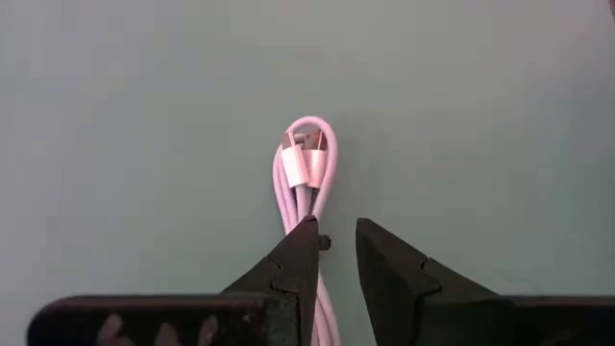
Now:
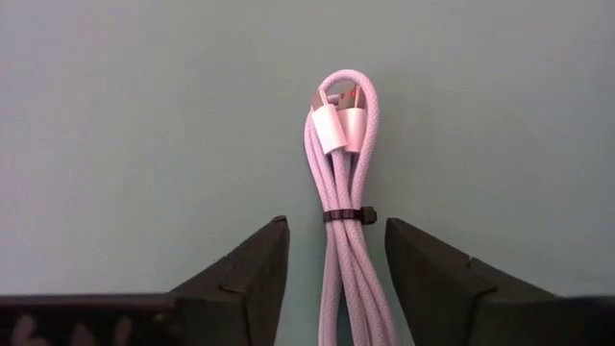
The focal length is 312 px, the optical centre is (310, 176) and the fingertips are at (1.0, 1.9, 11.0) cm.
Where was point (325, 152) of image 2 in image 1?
[290, 186]
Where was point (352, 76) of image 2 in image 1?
[316, 122]
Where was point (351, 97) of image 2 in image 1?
[315, 139]
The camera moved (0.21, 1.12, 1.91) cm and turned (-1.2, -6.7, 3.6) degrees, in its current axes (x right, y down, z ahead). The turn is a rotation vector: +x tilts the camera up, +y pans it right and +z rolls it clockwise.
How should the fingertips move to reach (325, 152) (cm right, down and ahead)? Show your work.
Match in image 1: (290, 186)
Lens distortion: small
With the camera's turn undone = (290, 186) rotated by (1.2, 6.7, -3.6) degrees = (327, 180)
Disparity in y = 180 − 152 = 28 px
Pixels from centre = 180 − 176 = 4 px
Depth = (focal length × move down − pixels from centre × move ahead) / disparity = (312 × 1.12 − 4 × 1.91) / 28 = (349.44 − 7.64) / 28 = 341.8 / 28 = 12.2 cm
Right of the camera = (x − centre x) × depth / focal length = (325 − 310) × 12.2 / 312 = 0.6 cm
Down from the camera = (y − centre y) × depth / focal length = (152 − 176) × 12.2 / 312 = -0.9 cm
From the fingertips = (right, down, depth) − fingertips = (0.6, -0.9, 12.2) − (1.0, 1.9, 11.0) = (-0.4, -2.8, 1.2) cm
If I closed now, would that point be between the fingertips? no
